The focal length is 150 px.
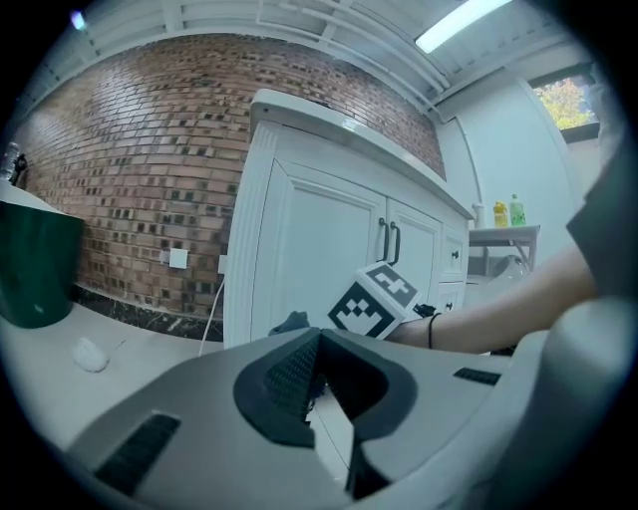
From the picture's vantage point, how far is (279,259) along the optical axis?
27.9 centimetres

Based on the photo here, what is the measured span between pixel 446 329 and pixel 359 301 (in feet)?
0.289

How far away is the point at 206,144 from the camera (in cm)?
59.2

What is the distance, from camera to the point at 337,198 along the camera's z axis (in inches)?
12.71

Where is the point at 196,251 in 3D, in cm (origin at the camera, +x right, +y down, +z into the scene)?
(-57.1, -0.7, 59.9)

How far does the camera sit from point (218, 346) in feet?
2.005

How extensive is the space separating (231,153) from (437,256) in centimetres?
105.2

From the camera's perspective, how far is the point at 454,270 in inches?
20.76

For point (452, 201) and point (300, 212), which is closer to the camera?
point (300, 212)

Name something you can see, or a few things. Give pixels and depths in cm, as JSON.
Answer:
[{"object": "cabinet", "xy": [310, 259], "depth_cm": 30.3}]

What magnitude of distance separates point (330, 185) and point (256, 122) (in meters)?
0.225

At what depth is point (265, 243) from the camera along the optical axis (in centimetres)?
26.9

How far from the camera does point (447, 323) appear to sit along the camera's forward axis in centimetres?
10.7

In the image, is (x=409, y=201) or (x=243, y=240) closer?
(x=243, y=240)

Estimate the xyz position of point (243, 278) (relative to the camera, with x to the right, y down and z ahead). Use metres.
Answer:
(-0.133, 0.046, 0.253)

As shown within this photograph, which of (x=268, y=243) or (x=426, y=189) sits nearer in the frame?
(x=268, y=243)

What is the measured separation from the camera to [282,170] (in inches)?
10.92

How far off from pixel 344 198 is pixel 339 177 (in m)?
0.052
